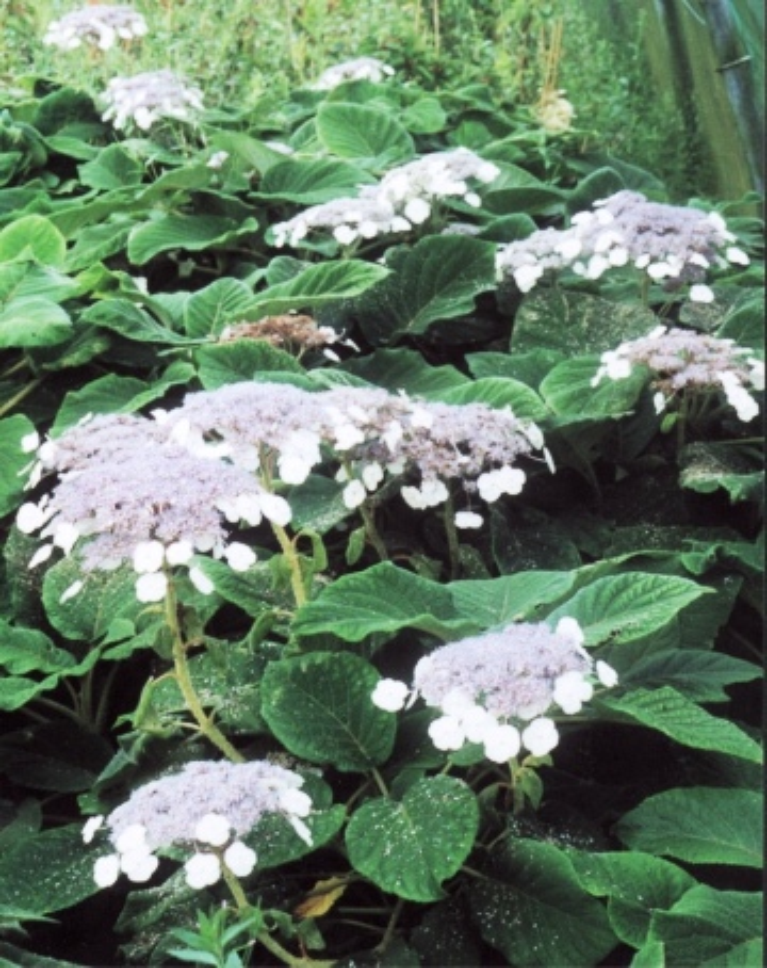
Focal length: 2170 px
Question: What depth does the camera see the plant stem located at (188, 685) at? Reply in plain English.
Answer: By my estimate, the plant stem located at (188, 685) is 1.35 meters from the camera.

Question: Would you mind estimating how wide the veined leaf located at (327, 711) is? Reply in plain English.
Answer: Edge to edge, the veined leaf located at (327, 711) spans 0.09 meters.

Question: Check the length of the lacecap flower head located at (501, 687). Reply in plain English.
Answer: Judging from the image, the lacecap flower head located at (501, 687) is about 0.13 meters long.

